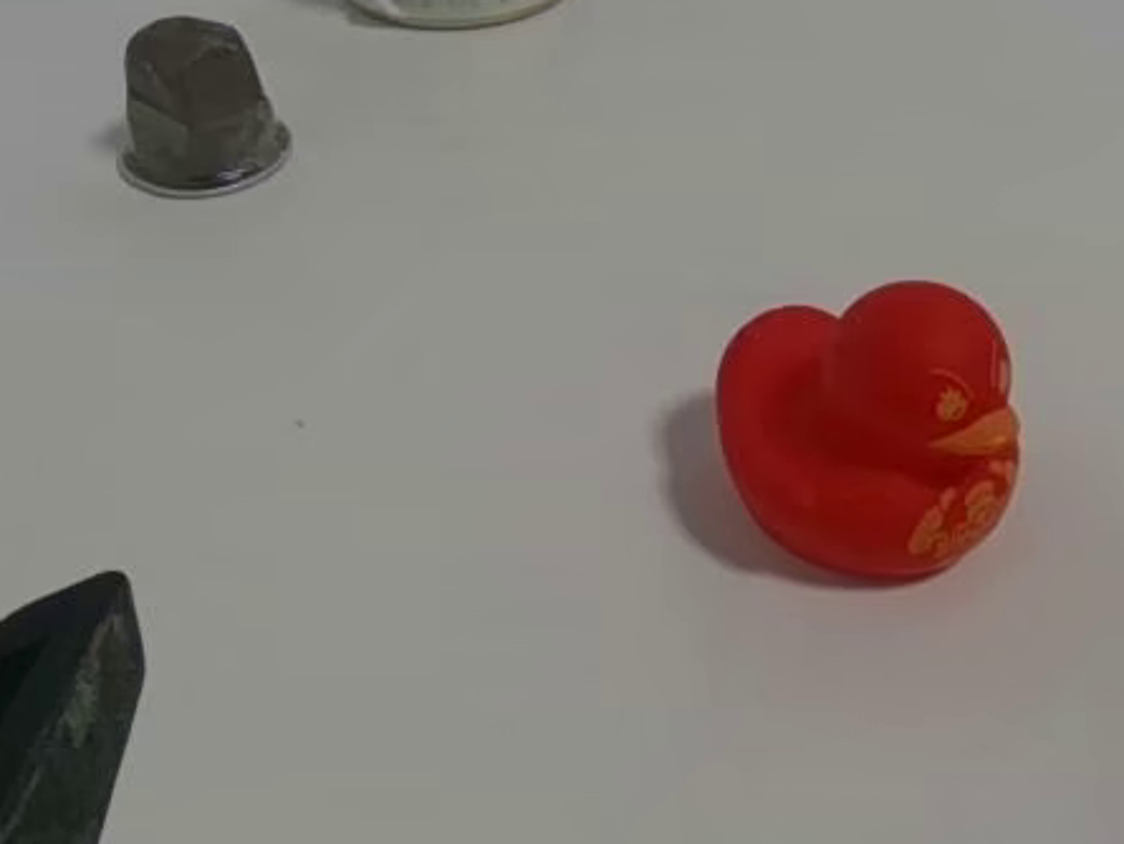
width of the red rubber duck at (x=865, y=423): 4.3 centimeters
